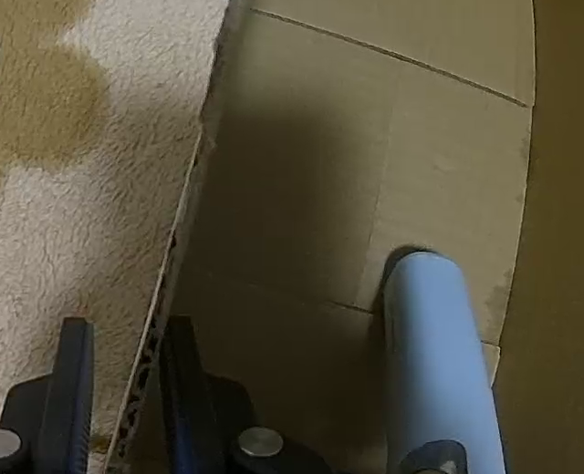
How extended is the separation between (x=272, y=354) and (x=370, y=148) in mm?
82

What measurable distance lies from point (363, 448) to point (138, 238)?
0.11 m

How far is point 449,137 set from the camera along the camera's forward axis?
21.6 cm

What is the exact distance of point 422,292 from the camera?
17.5 cm

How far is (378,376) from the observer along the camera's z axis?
0.20 meters

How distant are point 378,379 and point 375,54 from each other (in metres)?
0.12

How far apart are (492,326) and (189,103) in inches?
5.71

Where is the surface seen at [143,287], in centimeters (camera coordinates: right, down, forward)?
(-4.9, 1.7, 18.4)

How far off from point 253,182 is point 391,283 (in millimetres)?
59

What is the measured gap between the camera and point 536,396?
0.612 feet

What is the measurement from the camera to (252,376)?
0.609 feet

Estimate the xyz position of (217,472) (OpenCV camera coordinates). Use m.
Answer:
(-0.009, 0.034, 0.076)

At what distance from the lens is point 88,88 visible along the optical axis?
0.618 feet

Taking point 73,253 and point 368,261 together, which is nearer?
point 73,253

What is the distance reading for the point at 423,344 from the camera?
0.511 ft

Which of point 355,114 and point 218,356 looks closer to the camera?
point 218,356

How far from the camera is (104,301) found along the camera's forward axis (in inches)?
7.10

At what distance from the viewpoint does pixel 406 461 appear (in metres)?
0.13

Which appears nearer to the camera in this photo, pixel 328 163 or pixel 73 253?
pixel 73 253

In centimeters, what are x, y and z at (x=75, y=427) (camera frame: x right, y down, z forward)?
(-3.2, 3.1, 8.0)
